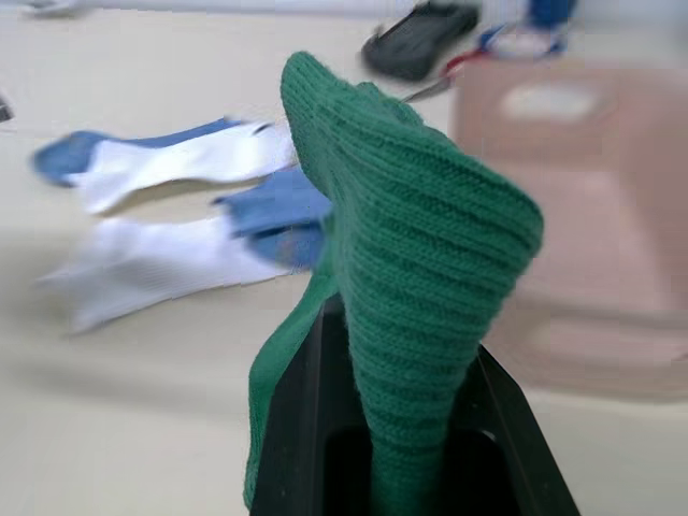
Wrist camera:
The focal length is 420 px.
Prompt: Tell me the distance between the camera and the knit near (413, 290).
Response: Somewhere near 5 cm.

Prompt: Tell me the distance between the camera and the surface at (334, 149).
Response: 6 cm or so.

Prompt: what depth is the surface at (72, 181) at
Response: Around 39 cm.

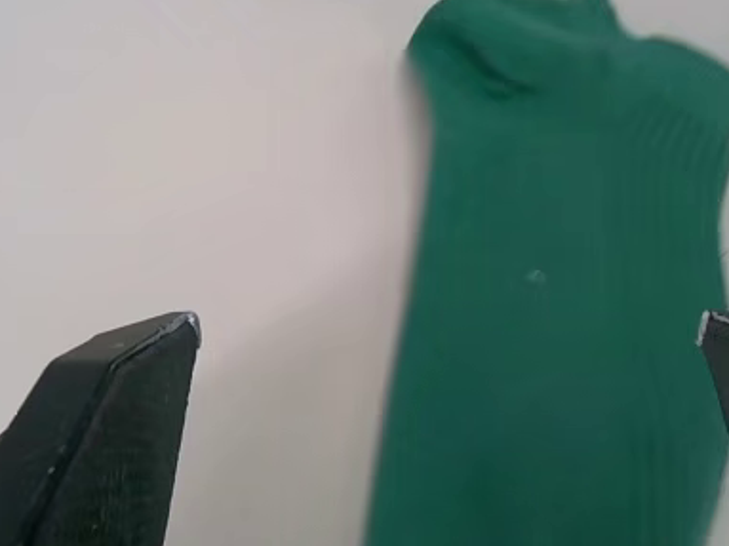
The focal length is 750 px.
Prompt: Tell me the distance between the camera and the slanted green sock near (564, 436).
Response: Somewhere near 15 cm.

Prompt: Tell me the distance between the camera and the surface at (592, 284).
Response: 17 cm or so.

Prompt: what depth is the surface at (393, 219) at
Response: Around 18 cm.

